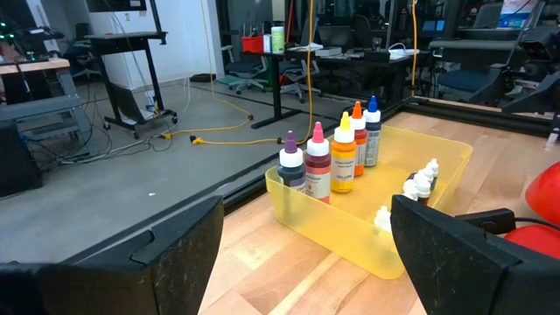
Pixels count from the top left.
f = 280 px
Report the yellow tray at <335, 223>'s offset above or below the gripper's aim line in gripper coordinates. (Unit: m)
It's 0.111m down.
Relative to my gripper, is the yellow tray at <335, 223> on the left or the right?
Right.
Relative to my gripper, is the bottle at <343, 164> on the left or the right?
Right.
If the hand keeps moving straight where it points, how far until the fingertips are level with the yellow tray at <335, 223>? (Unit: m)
About 0.164m along the axis.
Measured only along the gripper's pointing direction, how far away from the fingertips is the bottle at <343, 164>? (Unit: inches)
The bottle at <343, 164>: 11.0in.
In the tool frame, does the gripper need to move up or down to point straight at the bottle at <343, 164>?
It's down.
